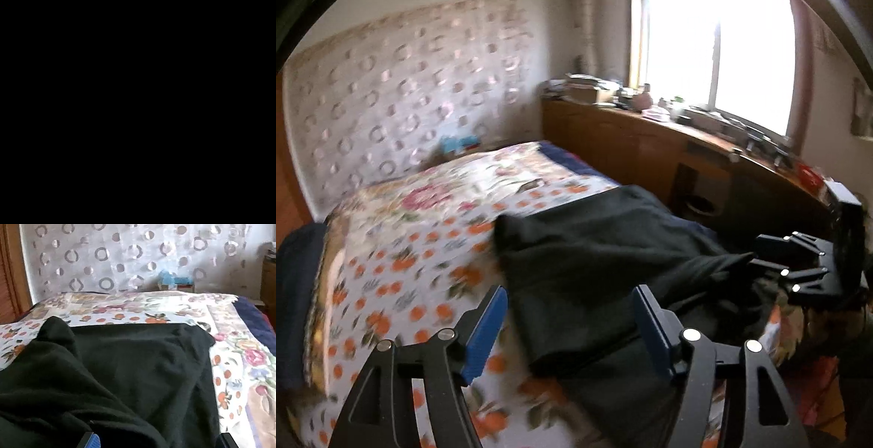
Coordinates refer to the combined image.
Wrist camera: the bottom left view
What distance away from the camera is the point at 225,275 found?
199.2cm

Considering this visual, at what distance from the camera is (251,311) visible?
1.174 meters

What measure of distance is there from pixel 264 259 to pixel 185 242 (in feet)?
2.572

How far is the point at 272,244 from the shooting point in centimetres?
172.1

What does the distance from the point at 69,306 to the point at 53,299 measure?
178 millimetres

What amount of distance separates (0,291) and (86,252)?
1.074m

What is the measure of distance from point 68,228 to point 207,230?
1307 millimetres

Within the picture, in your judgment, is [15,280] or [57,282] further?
[57,282]

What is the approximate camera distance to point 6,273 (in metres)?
1.231

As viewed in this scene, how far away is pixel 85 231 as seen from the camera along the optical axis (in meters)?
1.973

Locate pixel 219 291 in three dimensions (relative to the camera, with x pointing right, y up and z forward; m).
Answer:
(0.774, 0.459, 2.061)

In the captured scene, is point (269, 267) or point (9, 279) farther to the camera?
point (269, 267)

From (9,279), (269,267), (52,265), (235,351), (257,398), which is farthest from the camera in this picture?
(52,265)

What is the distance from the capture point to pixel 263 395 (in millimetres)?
571

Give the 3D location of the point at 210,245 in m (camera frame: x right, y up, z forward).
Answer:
(0.639, 0.871, 1.904)

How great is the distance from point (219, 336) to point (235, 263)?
53.20 inches

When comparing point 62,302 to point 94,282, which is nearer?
point 62,302

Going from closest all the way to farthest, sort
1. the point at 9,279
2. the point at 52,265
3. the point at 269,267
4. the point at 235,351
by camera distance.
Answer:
the point at 235,351, the point at 9,279, the point at 269,267, the point at 52,265

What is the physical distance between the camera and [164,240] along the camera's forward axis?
77.40 inches

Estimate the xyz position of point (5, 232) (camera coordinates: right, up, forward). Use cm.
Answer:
(-85.1, 71.3, 116.0)

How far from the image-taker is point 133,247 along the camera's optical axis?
2017 mm

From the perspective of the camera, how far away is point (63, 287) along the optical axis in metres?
2.245

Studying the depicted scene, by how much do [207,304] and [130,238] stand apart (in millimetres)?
1127
